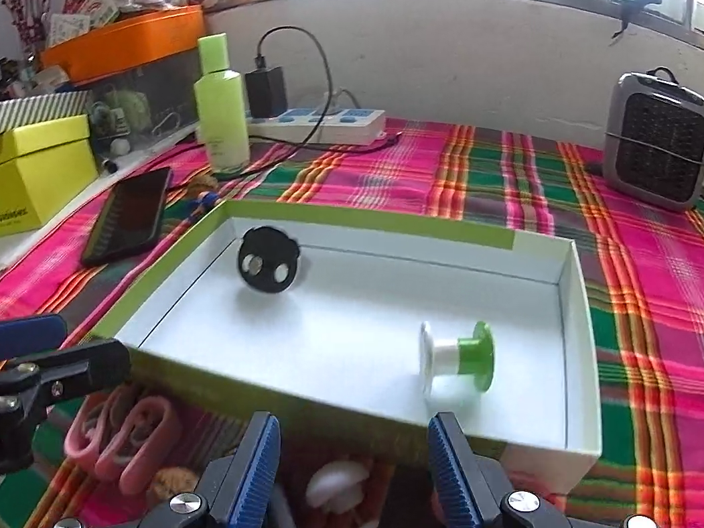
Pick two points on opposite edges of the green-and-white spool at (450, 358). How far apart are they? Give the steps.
True size ≈ 3.4 cm
Edges: (420, 358), (494, 358)
Size in pixels = 494 - 420 = 74 px
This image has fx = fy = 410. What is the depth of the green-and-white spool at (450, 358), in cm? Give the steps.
Distance = focal length * true size / size in pixels = 410 * 3.4 / 74 = 18.8 cm
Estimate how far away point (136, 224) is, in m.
0.329
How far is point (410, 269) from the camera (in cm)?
26.3
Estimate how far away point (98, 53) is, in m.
0.430
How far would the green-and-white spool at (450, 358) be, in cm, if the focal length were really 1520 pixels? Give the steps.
Distance = focal length * true size / size in pixels = 1520 * 3.4 / 74 = 69.8 cm
